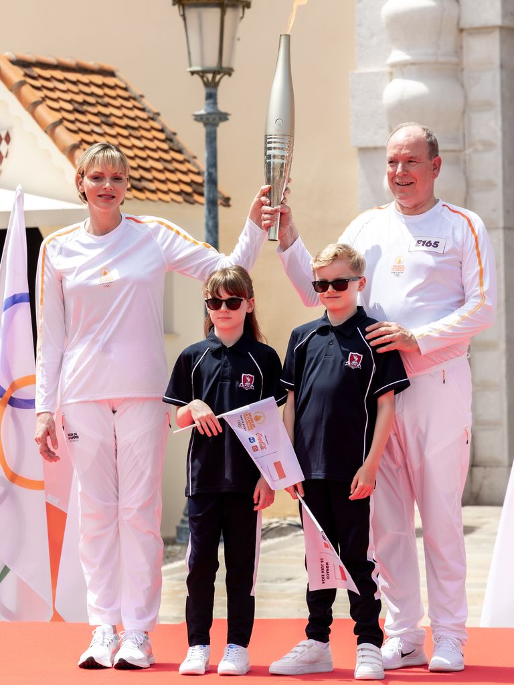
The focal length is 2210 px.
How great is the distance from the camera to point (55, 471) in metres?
10.8

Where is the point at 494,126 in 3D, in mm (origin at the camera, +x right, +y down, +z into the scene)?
(1762, -1599, 16369)

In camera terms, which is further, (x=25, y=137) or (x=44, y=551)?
(x=25, y=137)

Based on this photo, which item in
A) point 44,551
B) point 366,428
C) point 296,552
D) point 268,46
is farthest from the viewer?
point 268,46

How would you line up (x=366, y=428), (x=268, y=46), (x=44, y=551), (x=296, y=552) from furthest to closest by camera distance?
1. (x=268, y=46)
2. (x=296, y=552)
3. (x=44, y=551)
4. (x=366, y=428)

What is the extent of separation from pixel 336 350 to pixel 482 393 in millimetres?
9209

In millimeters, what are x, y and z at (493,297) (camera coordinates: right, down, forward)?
(822, -157, 7679)

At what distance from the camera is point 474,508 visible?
54.1ft

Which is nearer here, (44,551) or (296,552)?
(44,551)

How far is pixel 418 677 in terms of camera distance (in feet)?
24.1

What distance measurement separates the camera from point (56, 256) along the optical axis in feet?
26.2

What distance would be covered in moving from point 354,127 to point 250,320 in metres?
9.72

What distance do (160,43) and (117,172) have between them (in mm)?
11561

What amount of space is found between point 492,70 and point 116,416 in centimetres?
906

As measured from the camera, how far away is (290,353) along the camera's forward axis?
7588 millimetres

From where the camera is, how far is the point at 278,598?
12867 mm

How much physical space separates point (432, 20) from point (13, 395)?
256 inches

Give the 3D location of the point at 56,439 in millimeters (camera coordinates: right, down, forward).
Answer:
(-726, 353, 8003)

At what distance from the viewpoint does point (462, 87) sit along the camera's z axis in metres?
16.4

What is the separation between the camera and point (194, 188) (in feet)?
58.5

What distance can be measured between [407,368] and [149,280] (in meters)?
1.00

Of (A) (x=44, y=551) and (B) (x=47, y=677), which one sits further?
(A) (x=44, y=551)

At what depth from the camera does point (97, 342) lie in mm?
7860
